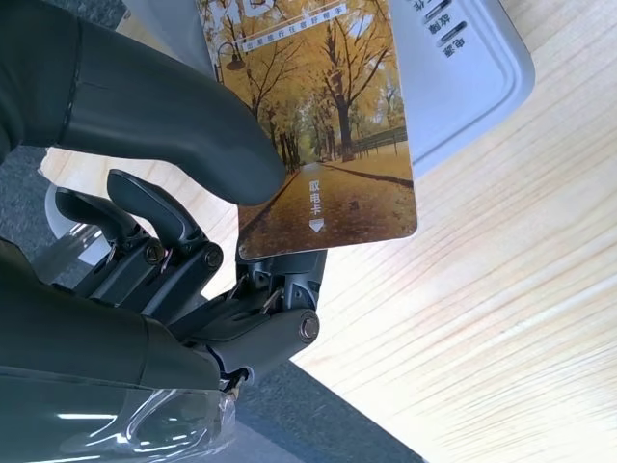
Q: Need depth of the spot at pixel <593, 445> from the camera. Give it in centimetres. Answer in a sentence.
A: Relative to the camera, the spot at pixel <593, 445> sits at a depth of 25.4 cm.
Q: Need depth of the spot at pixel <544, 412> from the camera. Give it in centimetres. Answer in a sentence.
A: Relative to the camera, the spot at pixel <544, 412> sits at a depth of 24.6 cm.
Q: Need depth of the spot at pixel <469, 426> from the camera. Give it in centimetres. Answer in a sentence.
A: Relative to the camera, the spot at pixel <469, 426> sits at a depth of 26.2 cm.
